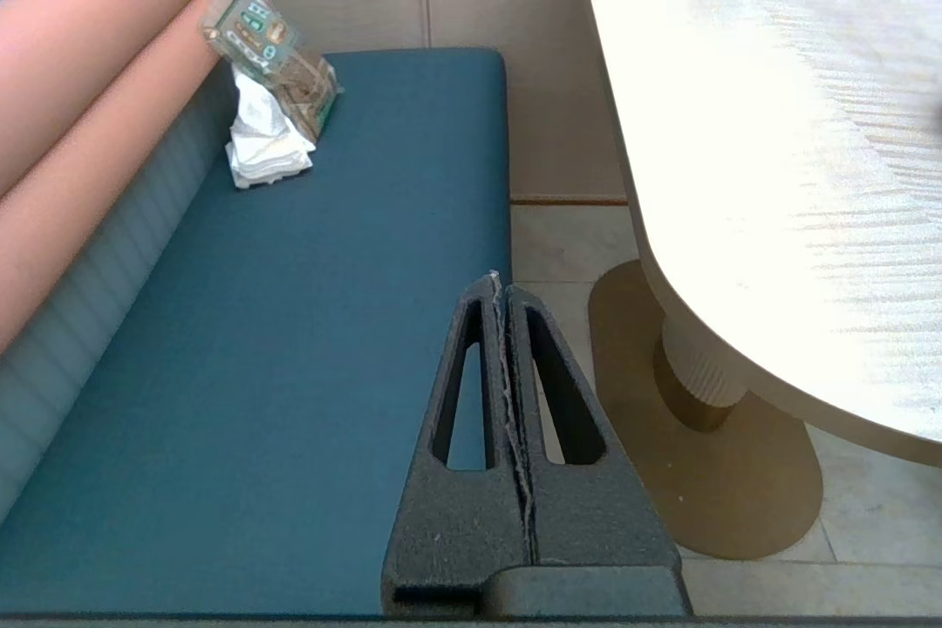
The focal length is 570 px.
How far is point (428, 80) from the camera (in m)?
1.244
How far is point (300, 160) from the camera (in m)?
1.010
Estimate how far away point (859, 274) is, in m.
0.350
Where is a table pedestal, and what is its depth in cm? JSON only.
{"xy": [720, 452], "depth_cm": 111.7}
